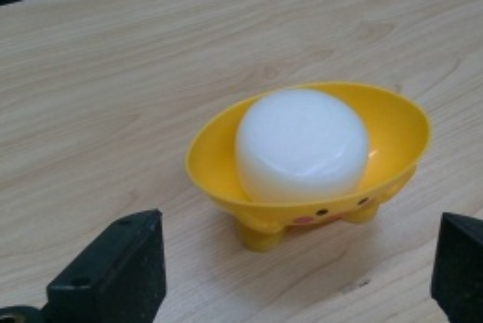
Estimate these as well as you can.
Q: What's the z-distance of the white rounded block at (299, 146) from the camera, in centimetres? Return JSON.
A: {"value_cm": 18.3}
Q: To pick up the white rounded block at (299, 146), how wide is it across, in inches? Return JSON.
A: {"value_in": 2.5}
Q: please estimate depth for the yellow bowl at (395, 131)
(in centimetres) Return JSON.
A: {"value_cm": 22.1}
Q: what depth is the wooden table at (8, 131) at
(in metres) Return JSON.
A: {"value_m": 0.267}
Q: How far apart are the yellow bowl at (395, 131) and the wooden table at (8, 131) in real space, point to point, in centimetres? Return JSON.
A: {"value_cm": 24.8}
